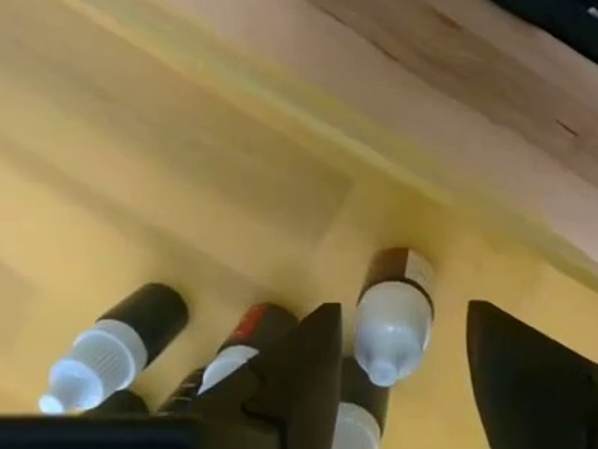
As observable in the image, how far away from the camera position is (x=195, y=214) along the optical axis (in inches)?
5.86

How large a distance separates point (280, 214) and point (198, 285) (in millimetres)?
37

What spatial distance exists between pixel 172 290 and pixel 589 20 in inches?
5.39

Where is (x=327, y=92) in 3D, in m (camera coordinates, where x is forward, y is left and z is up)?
(0.128, -0.008, 0.034)

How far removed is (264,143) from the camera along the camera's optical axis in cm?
13.7

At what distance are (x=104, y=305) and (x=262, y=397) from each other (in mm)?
118

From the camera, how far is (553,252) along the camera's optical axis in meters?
0.123

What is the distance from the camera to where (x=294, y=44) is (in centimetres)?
12.7

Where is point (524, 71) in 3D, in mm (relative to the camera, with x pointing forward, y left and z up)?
(113, -55, 37)

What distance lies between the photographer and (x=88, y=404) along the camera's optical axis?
0.124 meters

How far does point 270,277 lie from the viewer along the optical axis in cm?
14.8

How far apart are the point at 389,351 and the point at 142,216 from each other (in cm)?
8.8

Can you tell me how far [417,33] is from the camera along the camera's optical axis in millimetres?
118

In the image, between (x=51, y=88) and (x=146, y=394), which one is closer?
(x=51, y=88)

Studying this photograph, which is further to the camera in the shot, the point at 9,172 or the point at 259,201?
the point at 9,172

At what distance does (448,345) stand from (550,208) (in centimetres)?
4.9

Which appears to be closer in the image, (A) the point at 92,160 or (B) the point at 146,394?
(A) the point at 92,160

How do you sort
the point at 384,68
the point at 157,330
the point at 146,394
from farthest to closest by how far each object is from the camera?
the point at 146,394
the point at 157,330
the point at 384,68

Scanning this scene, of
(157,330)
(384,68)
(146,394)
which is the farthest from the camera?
(146,394)

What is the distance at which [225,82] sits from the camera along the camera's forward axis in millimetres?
135

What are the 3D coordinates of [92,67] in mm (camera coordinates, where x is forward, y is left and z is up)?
(144, 56, 43)

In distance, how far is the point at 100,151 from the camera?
5.95 inches
